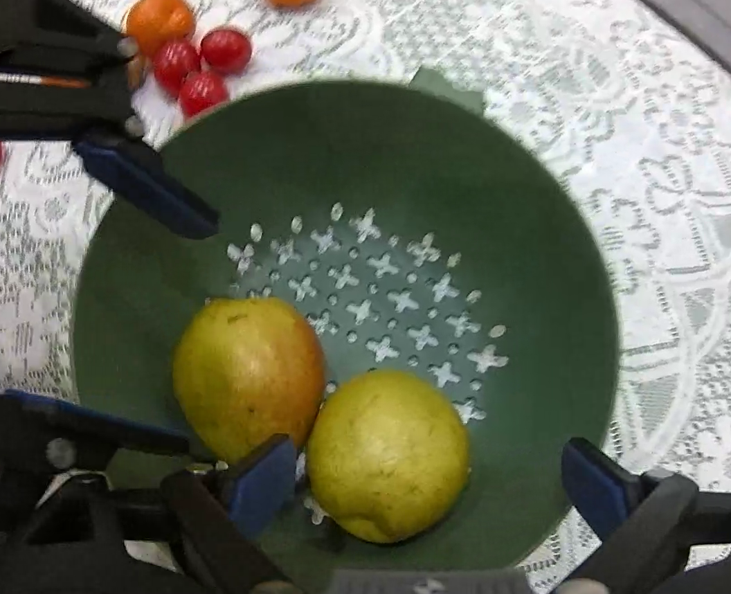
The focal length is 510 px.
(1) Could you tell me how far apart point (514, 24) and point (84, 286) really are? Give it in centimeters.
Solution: 32.7
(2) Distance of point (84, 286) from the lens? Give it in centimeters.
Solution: 16.4
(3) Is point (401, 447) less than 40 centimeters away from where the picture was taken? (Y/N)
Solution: Y
